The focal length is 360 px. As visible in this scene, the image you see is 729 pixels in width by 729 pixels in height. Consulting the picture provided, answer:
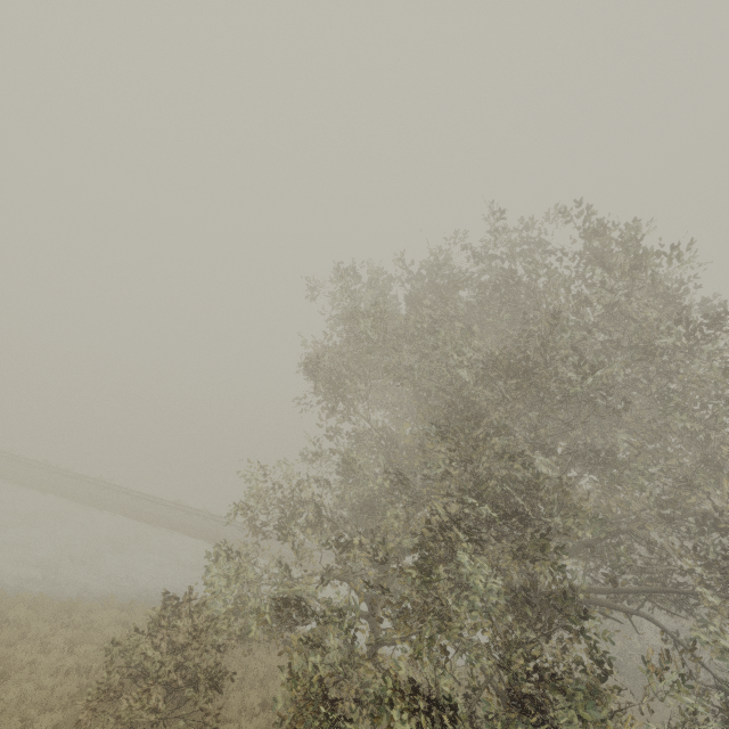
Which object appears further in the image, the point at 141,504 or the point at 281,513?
the point at 141,504

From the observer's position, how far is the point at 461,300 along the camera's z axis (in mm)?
10164

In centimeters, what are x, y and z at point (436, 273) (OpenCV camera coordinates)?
(219, -274, 1102)

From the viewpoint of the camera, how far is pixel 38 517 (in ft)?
70.3

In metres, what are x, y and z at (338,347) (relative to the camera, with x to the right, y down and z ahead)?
(-0.83, -0.53, 11.79)

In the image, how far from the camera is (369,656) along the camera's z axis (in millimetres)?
10422

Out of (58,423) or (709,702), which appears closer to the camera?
(709,702)

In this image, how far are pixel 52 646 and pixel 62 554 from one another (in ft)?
28.2

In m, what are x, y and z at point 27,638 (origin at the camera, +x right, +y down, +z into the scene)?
(-9.93, 8.09, 10.76)

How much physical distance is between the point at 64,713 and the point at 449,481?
35.3 feet

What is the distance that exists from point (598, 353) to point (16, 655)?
55.4 feet

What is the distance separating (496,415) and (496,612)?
158 inches

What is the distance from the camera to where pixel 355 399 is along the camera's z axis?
11.5m

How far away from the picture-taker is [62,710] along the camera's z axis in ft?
29.6

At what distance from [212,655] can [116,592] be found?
9625 mm

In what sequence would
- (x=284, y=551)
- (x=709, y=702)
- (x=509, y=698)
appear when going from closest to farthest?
1. (x=509, y=698)
2. (x=709, y=702)
3. (x=284, y=551)

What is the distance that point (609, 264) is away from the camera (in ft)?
24.9

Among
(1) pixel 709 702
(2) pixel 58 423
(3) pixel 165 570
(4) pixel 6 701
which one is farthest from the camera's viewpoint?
(2) pixel 58 423

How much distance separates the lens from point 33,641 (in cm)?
1066

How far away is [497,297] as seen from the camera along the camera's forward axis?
9.73 metres

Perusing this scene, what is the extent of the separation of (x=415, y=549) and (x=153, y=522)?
2563 centimetres

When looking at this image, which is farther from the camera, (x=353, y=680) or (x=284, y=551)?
(x=284, y=551)
